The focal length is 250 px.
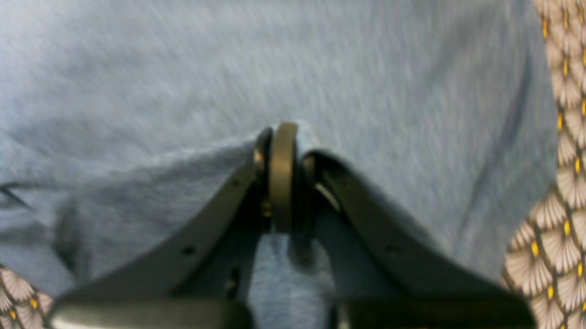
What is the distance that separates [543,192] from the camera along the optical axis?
0.154m

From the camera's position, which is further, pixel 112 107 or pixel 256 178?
pixel 112 107

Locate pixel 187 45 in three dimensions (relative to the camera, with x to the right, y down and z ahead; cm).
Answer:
(-7.1, -8.0, 16.8)

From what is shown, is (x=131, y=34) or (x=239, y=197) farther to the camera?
(x=131, y=34)

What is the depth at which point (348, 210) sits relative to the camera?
0.071 meters

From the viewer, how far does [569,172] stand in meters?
0.156

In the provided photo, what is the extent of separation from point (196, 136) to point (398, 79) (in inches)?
5.36

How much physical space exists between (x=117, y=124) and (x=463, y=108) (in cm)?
22.4

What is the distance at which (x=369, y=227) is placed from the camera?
0.066m

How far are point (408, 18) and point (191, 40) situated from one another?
148 mm

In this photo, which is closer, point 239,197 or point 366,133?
point 239,197

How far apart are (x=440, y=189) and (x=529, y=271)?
0.071 m

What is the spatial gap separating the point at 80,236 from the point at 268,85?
14.3cm

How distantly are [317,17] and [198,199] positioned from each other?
14.3cm

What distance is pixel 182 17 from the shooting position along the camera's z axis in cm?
17.1

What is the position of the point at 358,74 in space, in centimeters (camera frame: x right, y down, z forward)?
(4.3, -5.9, 16.5)

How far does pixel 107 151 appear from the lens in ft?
0.527

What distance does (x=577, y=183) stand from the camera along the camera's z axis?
0.509 feet

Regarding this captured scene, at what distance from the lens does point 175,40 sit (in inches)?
6.64

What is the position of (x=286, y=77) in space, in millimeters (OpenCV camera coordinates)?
(-5, -58, 165)

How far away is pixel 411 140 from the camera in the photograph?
6.26 inches
